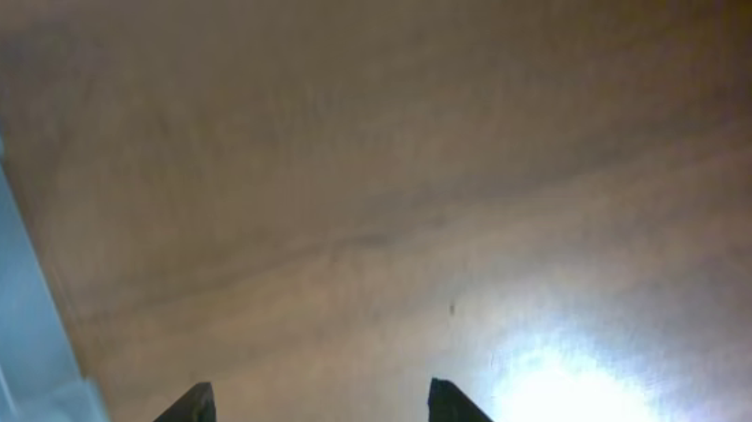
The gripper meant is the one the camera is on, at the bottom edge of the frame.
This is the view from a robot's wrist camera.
The container at (29, 402) lies roughly 0.296 meters from the fingertips.
